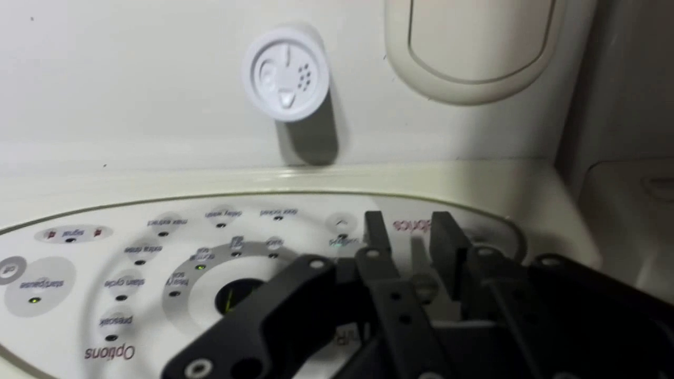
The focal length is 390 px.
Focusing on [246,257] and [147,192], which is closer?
[246,257]

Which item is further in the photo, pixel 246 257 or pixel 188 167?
pixel 188 167

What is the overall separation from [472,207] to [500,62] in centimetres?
9.9

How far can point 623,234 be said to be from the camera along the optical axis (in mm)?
284

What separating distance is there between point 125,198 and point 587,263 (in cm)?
30.8

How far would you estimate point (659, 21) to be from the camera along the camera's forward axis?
25.9 centimetres

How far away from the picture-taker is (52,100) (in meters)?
0.258

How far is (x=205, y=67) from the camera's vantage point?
255 mm

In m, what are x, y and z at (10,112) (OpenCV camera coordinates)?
(-0.221, -0.053, 0.260)

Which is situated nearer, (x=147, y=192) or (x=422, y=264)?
(x=422, y=264)

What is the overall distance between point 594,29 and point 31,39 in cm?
36.5

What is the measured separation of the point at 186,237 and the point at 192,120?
0.271ft

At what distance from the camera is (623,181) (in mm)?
299

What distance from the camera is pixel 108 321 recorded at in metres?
0.214

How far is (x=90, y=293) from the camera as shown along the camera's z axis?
8.78 inches

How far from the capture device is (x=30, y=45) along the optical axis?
24.3cm

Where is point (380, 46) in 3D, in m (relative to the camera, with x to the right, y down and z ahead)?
(0.028, -0.097, 0.257)

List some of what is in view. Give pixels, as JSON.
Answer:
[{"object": "dark round dial", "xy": [237, 294]}]
